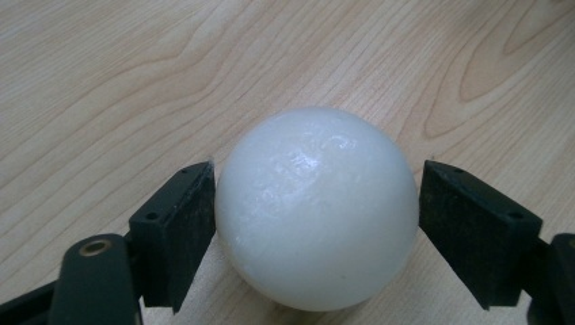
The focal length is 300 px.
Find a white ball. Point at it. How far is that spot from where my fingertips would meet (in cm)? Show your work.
Where the fingertips would meet: at (312, 182), depth ≈ 11.4 cm
White ball: at (316, 192), depth ≈ 7.1 cm
Forward = object depth - fingertip depth = 7.1 - 11.4 = -4.3 cm
Right of the fingertips ≈ -0.3 cm
Down from the fingertips ≈ 0.0 cm
Total distance = √(forward² + right² + down²) = √((-4.3)² + (-0.3)² + 0.0²) = 4.3 cm
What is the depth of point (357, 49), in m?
0.15
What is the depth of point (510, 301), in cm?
6.9
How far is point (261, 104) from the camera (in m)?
0.14
